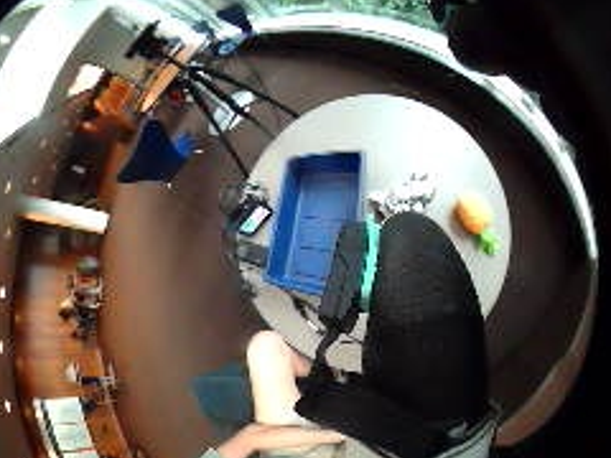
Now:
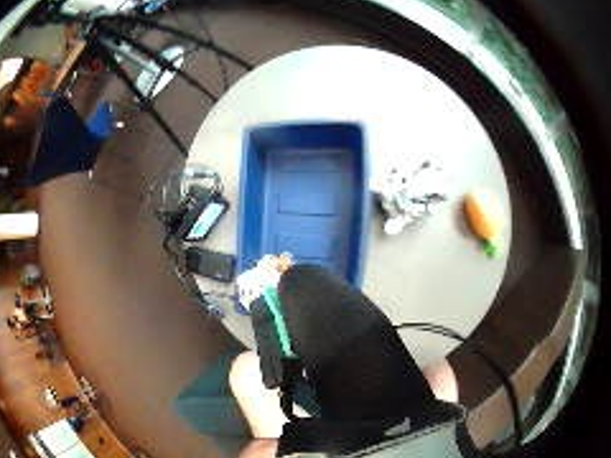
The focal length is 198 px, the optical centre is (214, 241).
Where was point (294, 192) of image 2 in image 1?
[318, 202]
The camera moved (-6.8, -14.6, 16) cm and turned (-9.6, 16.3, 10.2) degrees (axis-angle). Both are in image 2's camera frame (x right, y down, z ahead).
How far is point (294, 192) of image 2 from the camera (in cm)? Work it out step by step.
In image 1: (318, 202)
Lens distortion: too large to triangulate
Estimated depth ≈ 44.8 cm
